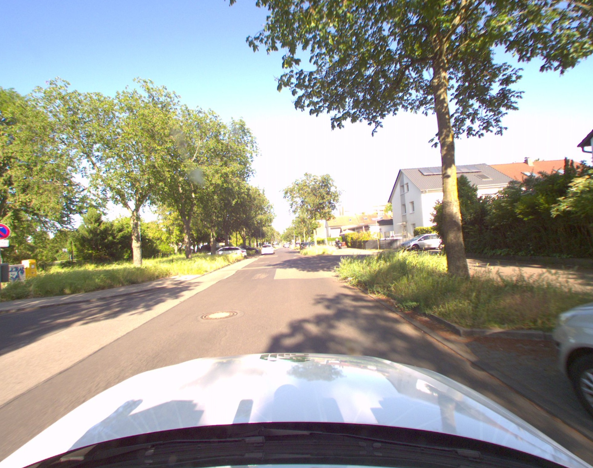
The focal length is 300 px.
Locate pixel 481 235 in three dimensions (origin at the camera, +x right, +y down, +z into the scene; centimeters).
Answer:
(870, 8, 1471)

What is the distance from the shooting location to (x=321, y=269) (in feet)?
54.0

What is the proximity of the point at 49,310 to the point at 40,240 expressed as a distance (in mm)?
41714

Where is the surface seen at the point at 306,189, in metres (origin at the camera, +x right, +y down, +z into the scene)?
(1.05, -4.94, 34.44)

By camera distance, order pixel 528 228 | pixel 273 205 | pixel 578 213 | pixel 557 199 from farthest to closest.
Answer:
pixel 273 205 → pixel 528 228 → pixel 557 199 → pixel 578 213

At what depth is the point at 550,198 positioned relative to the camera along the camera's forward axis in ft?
35.2

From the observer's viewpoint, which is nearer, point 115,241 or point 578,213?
point 578,213

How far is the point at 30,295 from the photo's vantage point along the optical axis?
10.6 m

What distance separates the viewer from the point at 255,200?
4018 centimetres

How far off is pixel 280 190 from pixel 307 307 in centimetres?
2974

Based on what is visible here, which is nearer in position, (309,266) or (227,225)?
(309,266)

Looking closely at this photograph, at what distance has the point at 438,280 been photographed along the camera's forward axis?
6.65 meters

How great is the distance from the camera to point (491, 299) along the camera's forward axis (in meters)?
5.50

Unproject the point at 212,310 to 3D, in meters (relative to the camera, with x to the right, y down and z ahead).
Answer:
(-1.98, 1.76, 6.87)

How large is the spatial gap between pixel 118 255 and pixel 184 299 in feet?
85.1

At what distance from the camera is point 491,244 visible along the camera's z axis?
14.1m

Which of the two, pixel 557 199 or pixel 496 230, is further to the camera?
pixel 496 230

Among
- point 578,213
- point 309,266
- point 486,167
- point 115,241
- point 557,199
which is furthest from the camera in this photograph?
point 486,167

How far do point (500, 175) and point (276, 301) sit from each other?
3972 cm

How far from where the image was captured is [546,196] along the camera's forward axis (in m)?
10.9

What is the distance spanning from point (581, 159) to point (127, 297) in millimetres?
16775

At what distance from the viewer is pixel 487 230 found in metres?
14.6

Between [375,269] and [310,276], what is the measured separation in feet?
12.7
